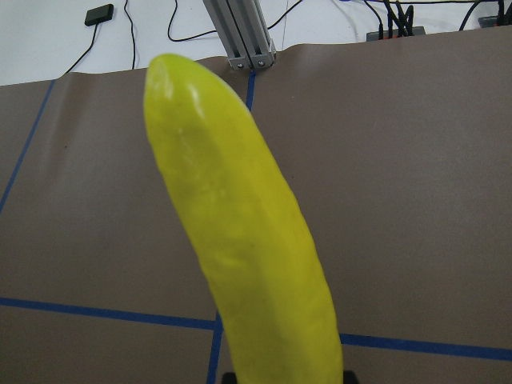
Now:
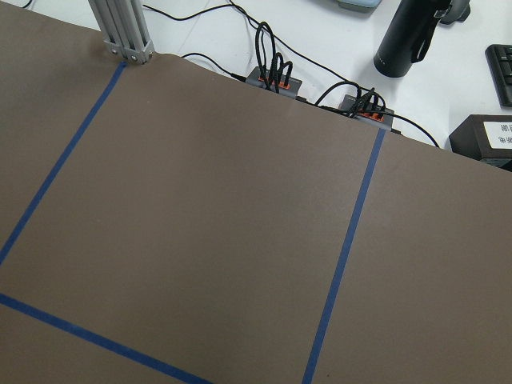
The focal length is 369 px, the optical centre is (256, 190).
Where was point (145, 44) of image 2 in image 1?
[269, 45]
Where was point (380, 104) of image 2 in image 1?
out of view
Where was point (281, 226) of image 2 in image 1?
[503, 157]
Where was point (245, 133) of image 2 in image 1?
[408, 84]
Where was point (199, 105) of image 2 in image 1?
[345, 78]
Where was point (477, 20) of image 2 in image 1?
out of view
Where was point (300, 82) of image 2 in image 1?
[421, 27]
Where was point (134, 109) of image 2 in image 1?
[283, 108]
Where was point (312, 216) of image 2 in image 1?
out of view
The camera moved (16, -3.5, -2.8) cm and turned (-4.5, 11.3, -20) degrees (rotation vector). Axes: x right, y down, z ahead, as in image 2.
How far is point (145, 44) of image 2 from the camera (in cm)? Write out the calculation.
Match in image 1: (269, 45)
Lens distortion: small
Without the rotation = (269, 45) rotated by (4.5, -11.3, 20) degrees = (252, 12)
Disparity in x = 252 - 145 = 107 px
Pixels from centre = 252 - 256 = -4 px
Depth = (focal length · move right - pixels from centre · move ahead) / disparity = (369 · 16 - (-4) · (-2.8)) / 107 = (5904 - 11.2) / 107 = 5892.8 / 107 = 55.1 cm
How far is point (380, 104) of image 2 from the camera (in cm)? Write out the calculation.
Match in image 1: out of view, so can't triangulate
Estimated depth ≈ 68.4 cm
